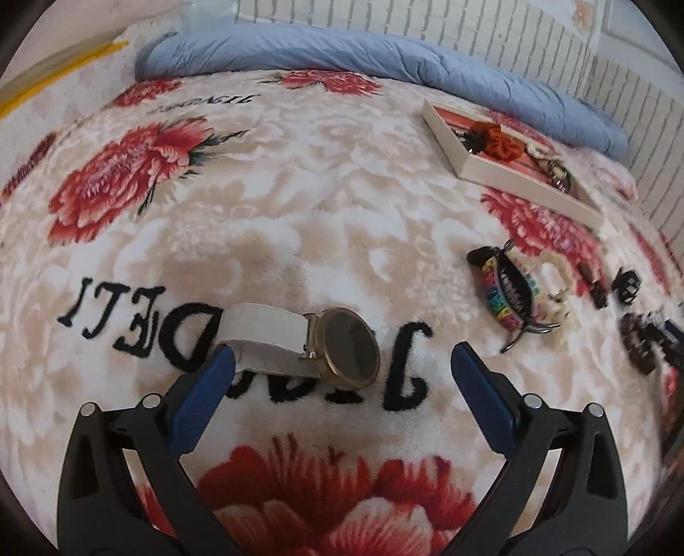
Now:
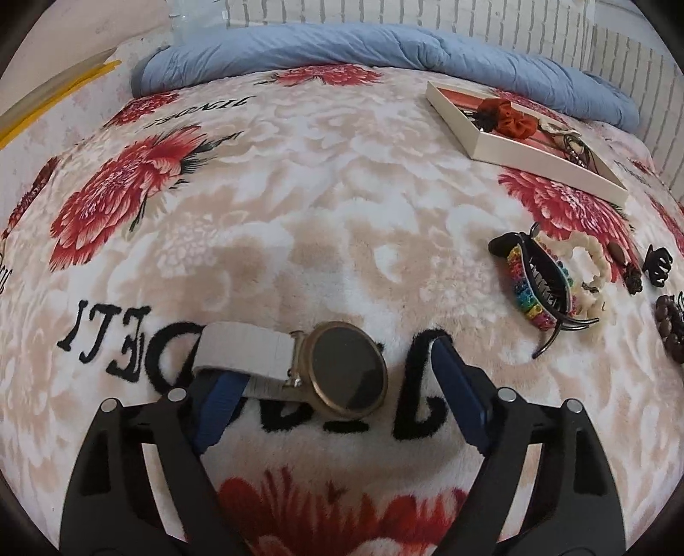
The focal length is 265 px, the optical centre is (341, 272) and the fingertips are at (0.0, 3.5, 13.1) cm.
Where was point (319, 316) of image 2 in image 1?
[322, 304]
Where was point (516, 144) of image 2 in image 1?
[501, 168]
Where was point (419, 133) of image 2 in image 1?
[412, 149]
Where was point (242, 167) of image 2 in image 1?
[250, 165]
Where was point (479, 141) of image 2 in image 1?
[466, 162]
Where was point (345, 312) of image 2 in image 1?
[343, 302]
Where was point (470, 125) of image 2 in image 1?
[460, 145]
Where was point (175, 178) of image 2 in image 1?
[184, 168]
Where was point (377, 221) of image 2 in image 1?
[372, 227]
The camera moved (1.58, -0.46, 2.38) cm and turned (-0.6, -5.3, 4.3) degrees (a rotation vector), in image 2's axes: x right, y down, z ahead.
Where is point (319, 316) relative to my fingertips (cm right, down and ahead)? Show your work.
Match in image 1: (322, 304)
Lens distortion: small
With the camera's turn undone = (322, 304) rotated by (0.6, 5.3, -4.3) degrees = (349, 302)
Disparity in x = 349 − 319 = 30 px
Pixels from centre = 349 − 341 = 8 px
Depth = (focal length × move right − pixels from centre × move ahead) / disparity = (265 × 1.58 − 8 × 2.38) / 30 = (418.7 − 19.04) / 30 = 399.66 / 30 = 13.3 cm
Right of the camera = (x − centre x) × depth / focal length = (319 − 341) × 13.3 / 265 = -1.1 cm
Down from the camera = (y − centre y) × depth / focal length = (316 − 272) × 13.3 / 265 = 2.2 cm
From the fingertips = (right, down, depth) − fingertips = (-1.1, 2.2, 13.3) − (0.0, 3.5, 13.1) = (-1.1, -1.3, 0.2) cm
Would the fingertips close on that exact spot? maybe
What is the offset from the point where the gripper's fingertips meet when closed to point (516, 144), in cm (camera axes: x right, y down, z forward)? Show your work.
Match in image 1: (501, 168)
Lens distortion: too large to triangulate
Estimated depth ≈ 21.4 cm
Right of the camera ≈ 18.8 cm
Down from the camera ≈ -13.8 cm
From the fingertips = (right, down, depth) − fingertips = (18.8, -13.8, 21.4) − (0.0, 3.5, 13.1) = (18.8, -17.3, 8.3) cm
Would the fingertips close on that exact spot? no
